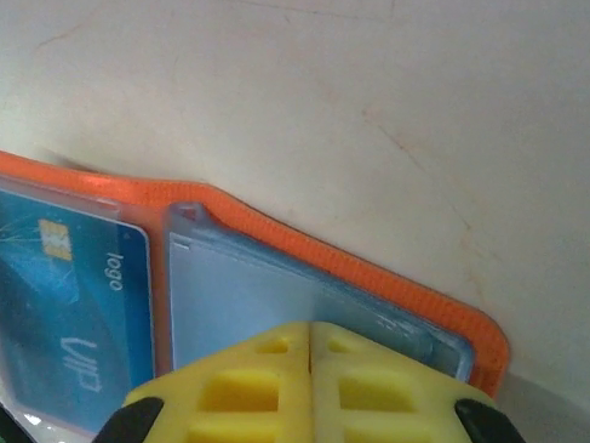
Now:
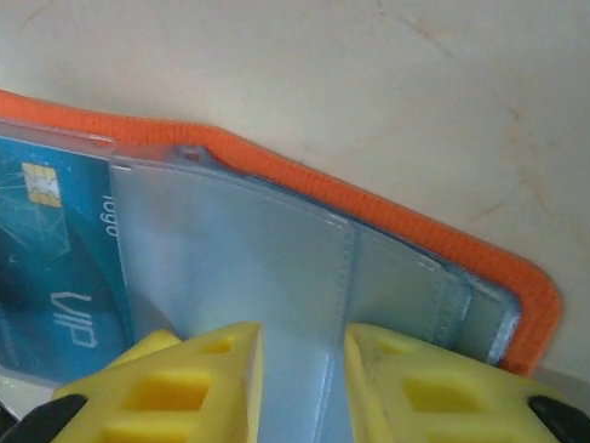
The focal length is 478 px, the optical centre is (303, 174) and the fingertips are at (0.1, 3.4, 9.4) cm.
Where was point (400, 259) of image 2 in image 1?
[363, 314]
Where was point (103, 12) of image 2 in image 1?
[116, 56]
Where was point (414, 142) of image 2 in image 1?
[384, 227]
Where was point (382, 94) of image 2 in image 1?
[360, 183]
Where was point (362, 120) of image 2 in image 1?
[341, 201]
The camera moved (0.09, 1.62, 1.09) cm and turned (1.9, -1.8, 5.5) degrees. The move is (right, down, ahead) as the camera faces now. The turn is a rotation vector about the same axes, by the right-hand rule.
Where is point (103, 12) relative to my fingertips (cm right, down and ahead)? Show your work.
Match in image 1: (116, 56)
Lens distortion: small
Without the rotation = (116, 56) rotated by (-1.9, 1.8, -5.5) degrees = (125, 91)
Shift in y = 91 − 12 = 79 px
Pixels from centre = 91 − 174 = -83 px
Depth = (focal length × move down − pixels from centre × move ahead) ÷ shift = (478 × 1.62 − (-83) × 1.09) ÷ 79 = (774.36 − (-90.47)) ÷ 79 = 864.83 ÷ 79 = 10.9 cm
Right of the camera = (x − centre x) × depth ÷ focal length = (103 − 303) × 10.9 ÷ 478 = -4.6 cm
Down from the camera = (y − centre y) × depth ÷ focal length = (12 − 174) × 10.9 ÷ 478 = -3.7 cm
Offset = (right, down, depth) − fingertips = (-4.6, -3.7, 10.9) − (0.1, 3.4, 9.4) = (-4.7, -7.1, 1.5) cm
Would closing now pinch that exact spot? no
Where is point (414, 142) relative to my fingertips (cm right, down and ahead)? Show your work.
Match in image 1: (384, 227)
Lens distortion: small
Without the rotation = (384, 227) rotated by (-1.9, 1.8, -5.5) degrees = (405, 235)
Shift in y = 235 − 142 = 93 px
Pixels from centre = 235 − 174 = 61 px
Depth = (focal length × move down − pixels from centre × move ahead) ÷ shift = (478 × 1.62 − 61 × 1.09) ÷ 93 = (774.36 − 66.49) ÷ 93 = 707.87 ÷ 93 = 7.6 cm
Right of the camera = (x − centre x) × depth ÷ focal length = (414 − 303) × 7.6 ÷ 478 = 1.8 cm
Down from the camera = (y − centre y) × depth ÷ focal length = (142 − 174) × 7.6 ÷ 478 = -0.5 cm
Offset = (right, down, depth) − fingertips = (1.8, -0.5, 7.6) − (0.1, 3.4, 9.4) = (1.7, -3.9, -1.8) cm
Would closing now pinch that exact spot? no
